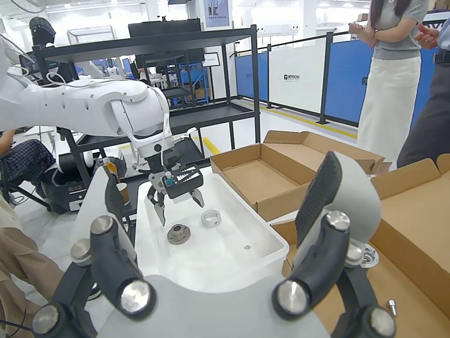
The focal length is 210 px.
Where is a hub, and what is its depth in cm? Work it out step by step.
Location: (180, 233)
Endpoints: (168, 231), (189, 238)
Size in the image = √((189 − 168)² + (238 − 231)²) = 22 px
Physical size ≈ 5.2 cm
Distance = focal length × physical size / size in the image = 210 × 5.2 / 22 = 49.6 cm
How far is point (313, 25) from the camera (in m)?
4.20
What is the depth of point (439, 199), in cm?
36.1
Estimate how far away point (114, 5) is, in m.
4.70
